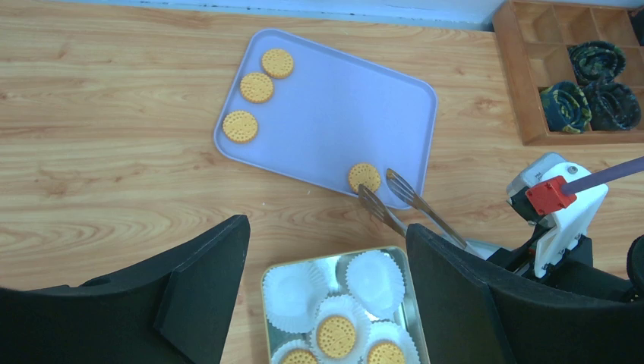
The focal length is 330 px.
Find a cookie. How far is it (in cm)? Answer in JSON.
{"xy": [256, 85], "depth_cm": 47.6}
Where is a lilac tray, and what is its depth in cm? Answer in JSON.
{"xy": [347, 114], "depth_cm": 50.2}
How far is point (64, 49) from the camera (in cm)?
44.6
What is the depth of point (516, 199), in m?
0.235
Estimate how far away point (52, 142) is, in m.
0.413
